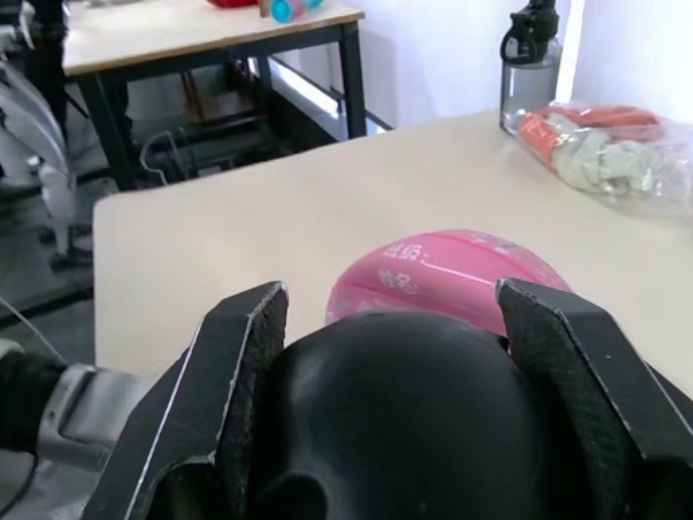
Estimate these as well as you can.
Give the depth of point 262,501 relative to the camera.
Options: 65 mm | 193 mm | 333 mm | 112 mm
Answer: 65 mm
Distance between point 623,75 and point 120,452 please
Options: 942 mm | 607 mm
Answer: 942 mm
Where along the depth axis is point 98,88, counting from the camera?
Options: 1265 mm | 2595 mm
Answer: 1265 mm
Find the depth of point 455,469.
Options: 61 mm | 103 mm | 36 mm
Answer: 61 mm
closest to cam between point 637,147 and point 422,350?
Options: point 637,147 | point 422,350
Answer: point 422,350
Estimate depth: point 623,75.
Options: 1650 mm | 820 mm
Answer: 820 mm
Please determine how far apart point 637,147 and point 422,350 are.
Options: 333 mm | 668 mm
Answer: 668 mm
